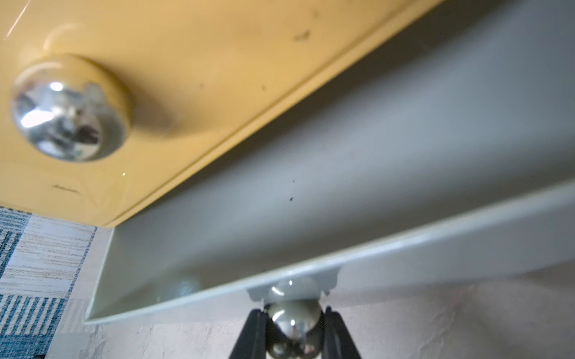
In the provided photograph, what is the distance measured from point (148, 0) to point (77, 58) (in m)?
0.022

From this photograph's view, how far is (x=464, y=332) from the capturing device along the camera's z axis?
0.107m

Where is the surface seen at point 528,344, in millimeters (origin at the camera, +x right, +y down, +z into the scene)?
(89, 57, 94)

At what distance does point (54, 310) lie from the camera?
574 mm

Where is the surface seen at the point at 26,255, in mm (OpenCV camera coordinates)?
(-525, 144, 542)

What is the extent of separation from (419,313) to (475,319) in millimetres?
22

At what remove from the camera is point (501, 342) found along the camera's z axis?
3.89 inches

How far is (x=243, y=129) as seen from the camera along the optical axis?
72 mm

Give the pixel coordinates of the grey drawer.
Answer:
(451, 236)

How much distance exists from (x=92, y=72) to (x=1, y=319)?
74.2 centimetres

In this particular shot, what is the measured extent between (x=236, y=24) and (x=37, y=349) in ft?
2.634

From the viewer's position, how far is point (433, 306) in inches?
4.63

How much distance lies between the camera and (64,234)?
22.85 inches

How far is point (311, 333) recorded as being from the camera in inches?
3.25

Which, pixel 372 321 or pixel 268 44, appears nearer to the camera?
pixel 268 44

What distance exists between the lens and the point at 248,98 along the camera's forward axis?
0.065 m

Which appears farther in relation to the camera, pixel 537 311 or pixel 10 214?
pixel 10 214

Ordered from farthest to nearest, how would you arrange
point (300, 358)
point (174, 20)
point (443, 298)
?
1. point (443, 298)
2. point (300, 358)
3. point (174, 20)
